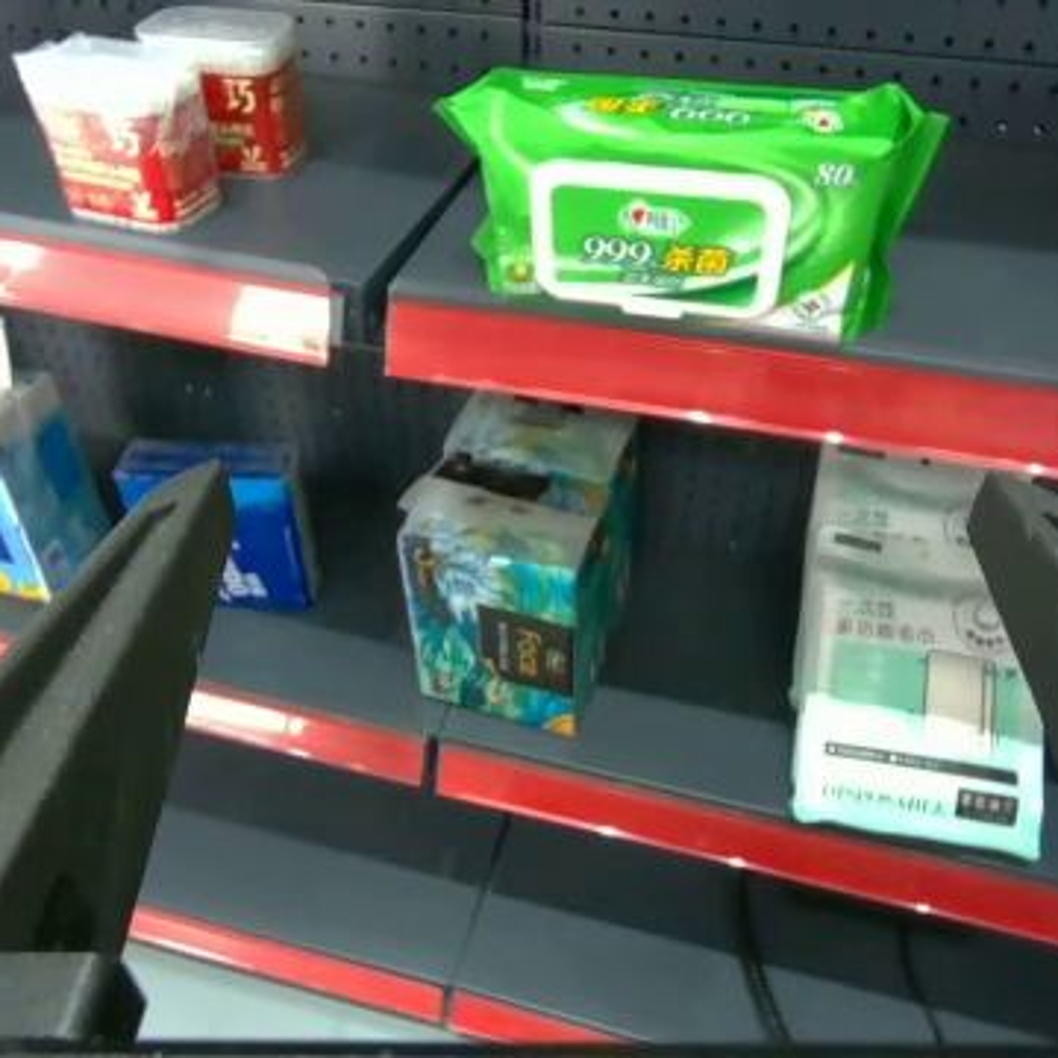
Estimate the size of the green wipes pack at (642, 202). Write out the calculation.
Actual span ≈ 19.0 cm
Endpoints: (485, 195), (907, 214)
Span in the image = √((907 − 485)² + (214 − 195)²) = 422 px
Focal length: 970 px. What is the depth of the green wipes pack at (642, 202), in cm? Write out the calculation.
Distance = focal length × actual span ÷ span in the image = 970 × 19.0 ÷ 422 = 43.7 cm
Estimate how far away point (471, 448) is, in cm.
72.3
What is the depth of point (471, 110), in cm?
43.7
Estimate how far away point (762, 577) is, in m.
0.907
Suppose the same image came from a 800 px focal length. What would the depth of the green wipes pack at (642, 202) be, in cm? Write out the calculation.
Distance = focal length × actual span ÷ span in the image = 800 × 19.0 ÷ 422 = 36.0 cm
